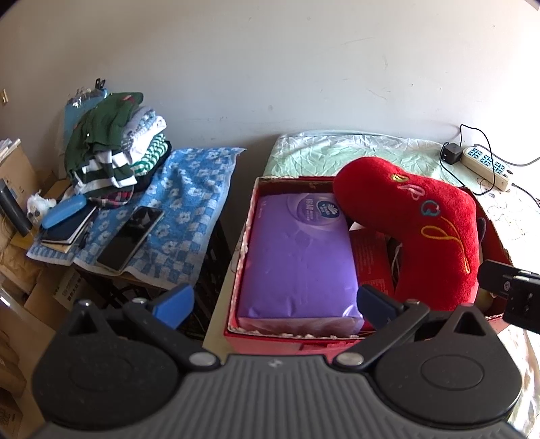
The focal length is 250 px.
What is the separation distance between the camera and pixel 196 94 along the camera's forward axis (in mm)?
639

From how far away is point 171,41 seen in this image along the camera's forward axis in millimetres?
521

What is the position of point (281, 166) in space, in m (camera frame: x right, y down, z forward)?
(0.012, -0.136, 0.571)

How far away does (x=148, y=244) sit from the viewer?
439mm

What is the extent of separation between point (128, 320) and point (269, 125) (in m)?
0.695

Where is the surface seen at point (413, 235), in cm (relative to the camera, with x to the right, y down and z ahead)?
(13.3, 1.0, 21.8)

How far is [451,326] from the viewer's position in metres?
0.068

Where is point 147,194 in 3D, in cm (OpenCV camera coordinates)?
(-30.8, -7.5, 54.4)

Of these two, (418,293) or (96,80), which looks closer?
(418,293)

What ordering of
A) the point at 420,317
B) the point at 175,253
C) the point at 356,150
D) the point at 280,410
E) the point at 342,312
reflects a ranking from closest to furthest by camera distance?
1. the point at 280,410
2. the point at 420,317
3. the point at 342,312
4. the point at 175,253
5. the point at 356,150

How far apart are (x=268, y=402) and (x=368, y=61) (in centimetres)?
71.3

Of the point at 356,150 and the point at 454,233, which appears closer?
the point at 454,233

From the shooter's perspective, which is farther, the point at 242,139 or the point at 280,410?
the point at 242,139

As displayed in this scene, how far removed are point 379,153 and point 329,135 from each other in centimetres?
15.4

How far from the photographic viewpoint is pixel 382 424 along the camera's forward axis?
1.44 inches

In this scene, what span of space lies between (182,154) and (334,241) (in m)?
0.584

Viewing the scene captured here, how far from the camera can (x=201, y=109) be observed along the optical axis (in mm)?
672

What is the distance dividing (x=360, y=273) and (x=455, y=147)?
0.600m

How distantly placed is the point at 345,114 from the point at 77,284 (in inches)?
53.21

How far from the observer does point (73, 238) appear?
461 millimetres

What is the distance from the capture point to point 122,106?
0.461 m

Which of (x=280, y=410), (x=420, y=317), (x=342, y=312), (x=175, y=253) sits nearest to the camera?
(x=280, y=410)

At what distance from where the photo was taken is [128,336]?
0.080 metres
